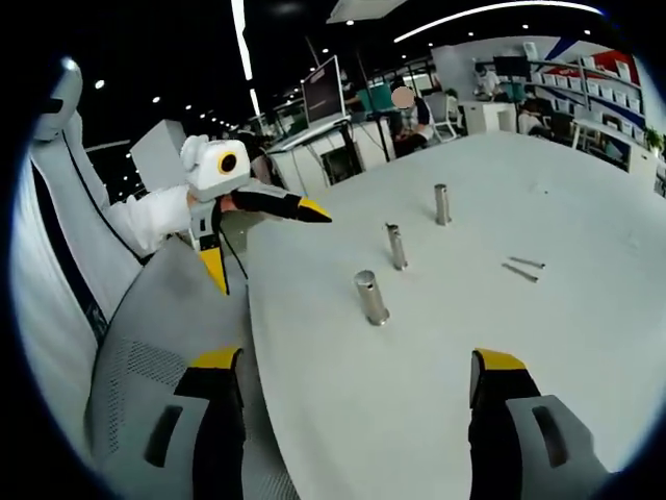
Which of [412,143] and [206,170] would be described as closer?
[206,170]

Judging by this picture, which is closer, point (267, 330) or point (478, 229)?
point (267, 330)

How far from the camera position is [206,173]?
0.198 m

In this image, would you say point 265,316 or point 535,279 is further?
point 265,316

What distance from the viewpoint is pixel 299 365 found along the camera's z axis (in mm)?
215

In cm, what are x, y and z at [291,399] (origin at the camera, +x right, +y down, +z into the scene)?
(-5.4, 14.4, 18.3)

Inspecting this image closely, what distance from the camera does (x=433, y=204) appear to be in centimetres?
38.8

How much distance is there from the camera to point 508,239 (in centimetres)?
25.5

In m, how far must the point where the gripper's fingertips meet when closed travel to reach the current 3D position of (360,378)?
0.082

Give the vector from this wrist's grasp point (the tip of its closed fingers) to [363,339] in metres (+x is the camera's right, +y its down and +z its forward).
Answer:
(0.015, 0.026, 0.095)

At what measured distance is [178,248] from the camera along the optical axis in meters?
0.281

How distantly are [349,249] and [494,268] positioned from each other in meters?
0.221

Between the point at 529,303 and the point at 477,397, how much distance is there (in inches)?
7.11

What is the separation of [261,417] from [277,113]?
5.080m

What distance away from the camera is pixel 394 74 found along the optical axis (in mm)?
3681

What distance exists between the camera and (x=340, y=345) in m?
0.222

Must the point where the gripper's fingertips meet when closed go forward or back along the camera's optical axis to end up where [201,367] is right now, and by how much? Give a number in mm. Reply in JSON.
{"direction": "back", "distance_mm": 48}

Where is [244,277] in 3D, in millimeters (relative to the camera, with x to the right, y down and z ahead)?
(-192, 42, 383)

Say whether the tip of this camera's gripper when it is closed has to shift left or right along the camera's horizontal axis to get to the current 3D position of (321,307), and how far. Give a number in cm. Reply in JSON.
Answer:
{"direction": "left", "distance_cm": 3.6}

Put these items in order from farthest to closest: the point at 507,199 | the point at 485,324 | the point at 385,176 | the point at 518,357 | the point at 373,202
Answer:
1. the point at 385,176
2. the point at 373,202
3. the point at 507,199
4. the point at 485,324
5. the point at 518,357

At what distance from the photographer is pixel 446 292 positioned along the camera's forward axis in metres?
0.231

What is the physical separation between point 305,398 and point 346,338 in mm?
79

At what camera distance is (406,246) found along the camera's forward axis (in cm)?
31.7

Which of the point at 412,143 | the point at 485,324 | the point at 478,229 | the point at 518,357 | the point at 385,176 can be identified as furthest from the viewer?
the point at 412,143

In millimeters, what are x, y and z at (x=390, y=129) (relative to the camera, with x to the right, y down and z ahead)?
(485, -1365, 2094)

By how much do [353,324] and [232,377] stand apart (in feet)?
0.581

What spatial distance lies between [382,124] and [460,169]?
5.679 feet
